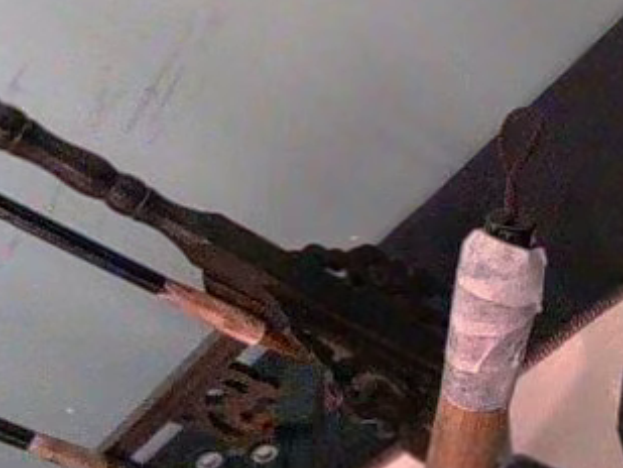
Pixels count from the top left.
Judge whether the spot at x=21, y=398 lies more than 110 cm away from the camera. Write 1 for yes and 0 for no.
0
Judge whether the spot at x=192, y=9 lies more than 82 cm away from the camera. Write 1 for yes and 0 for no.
0
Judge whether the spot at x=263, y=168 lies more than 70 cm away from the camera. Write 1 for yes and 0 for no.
0
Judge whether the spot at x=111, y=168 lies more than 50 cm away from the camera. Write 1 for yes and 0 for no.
0
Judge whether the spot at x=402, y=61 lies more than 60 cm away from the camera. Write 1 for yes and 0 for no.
0
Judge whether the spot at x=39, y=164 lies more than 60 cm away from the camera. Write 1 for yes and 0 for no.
0
